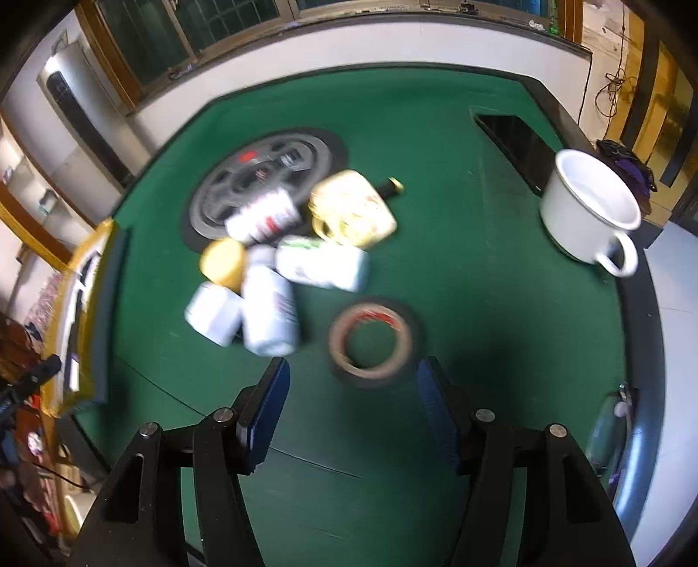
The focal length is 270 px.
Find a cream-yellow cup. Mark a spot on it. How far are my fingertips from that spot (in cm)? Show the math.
Where the fingertips would meet: at (353, 369), depth ~ 12.9 cm
Cream-yellow cup: at (353, 209), depth ~ 19.6 cm
Ahead = object depth - fingertip depth = 19.6 - 12.9 = 6.7 cm
Right of the fingertips ~ 0.1 cm
Down from the fingertips ~ -10.2 cm
Distance = sqrt(ahead**2 + right**2 + down**2) = sqrt(6.7**2 + 0.1**2 + (-10.2)**2) = 12.2 cm
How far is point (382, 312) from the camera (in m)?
0.170
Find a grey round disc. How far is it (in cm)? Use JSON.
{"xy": [261, 174], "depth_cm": 29.1}
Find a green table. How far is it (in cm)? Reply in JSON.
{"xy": [458, 217], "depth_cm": 21.1}
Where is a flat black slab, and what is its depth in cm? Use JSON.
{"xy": [515, 139], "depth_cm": 23.7}
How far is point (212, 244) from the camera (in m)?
0.252
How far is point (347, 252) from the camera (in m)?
0.178
